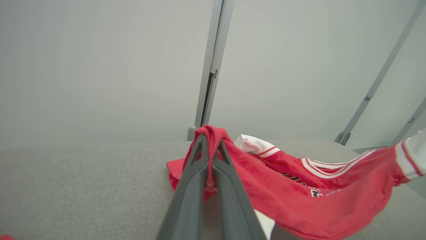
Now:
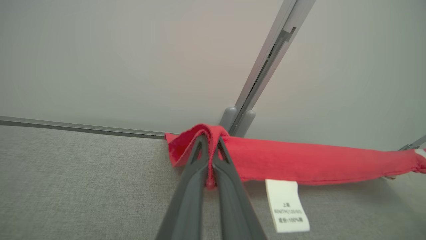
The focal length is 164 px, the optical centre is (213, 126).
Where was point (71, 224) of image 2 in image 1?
[115, 170]
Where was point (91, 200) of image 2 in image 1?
[122, 162]
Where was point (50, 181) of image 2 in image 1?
[101, 158]
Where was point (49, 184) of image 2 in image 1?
[102, 159]
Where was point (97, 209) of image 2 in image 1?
[126, 165]
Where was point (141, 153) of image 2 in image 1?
[143, 147]
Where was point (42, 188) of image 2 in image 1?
[99, 160]
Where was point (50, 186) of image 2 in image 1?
[102, 159]
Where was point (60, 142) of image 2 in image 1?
[101, 146]
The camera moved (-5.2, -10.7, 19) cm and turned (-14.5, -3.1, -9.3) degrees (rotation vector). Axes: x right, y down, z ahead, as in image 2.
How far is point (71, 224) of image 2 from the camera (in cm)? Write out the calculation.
Match in image 1: (115, 170)
Lens distortion: too large to triangulate
Depth by eye ~ 12.7 cm
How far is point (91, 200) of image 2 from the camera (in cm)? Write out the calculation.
Match in image 1: (122, 162)
Lens distortion: small
Without the rotation = (122, 162) rotated by (14.5, 3.1, 9.3) degrees = (133, 106)
Disparity in y = 106 - 200 = -94 px
Pixels from centre = 106 - 126 = -20 px
Depth = (focal length * move down - pixels from centre * move ahead) / disparity = (164 * (-10.7) - (-20) * 19) / (-94) = (-1754.8 - (-380)) / (-94) = -1374.8 / (-94) = 14.6 cm
